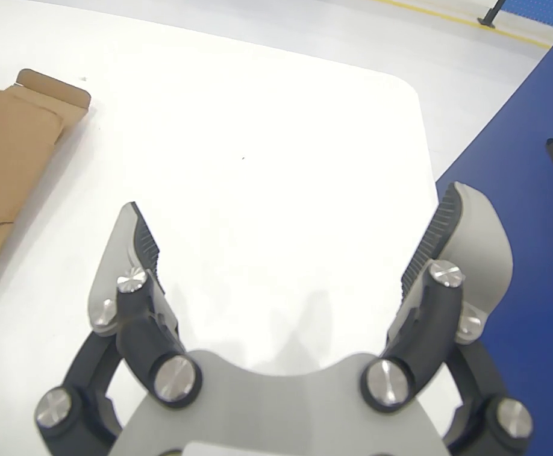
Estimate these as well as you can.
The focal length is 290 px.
Depth comparison of point (x=373, y=225) and point (x=454, y=109): the farther is point (x=454, y=109).
The direct distance between point (x=35, y=18) and point (x=454, y=109) works out to 193.4 centimeters.
A straight line from point (x=10, y=255) to point (x=191, y=149) would be 19.3 centimeters long.
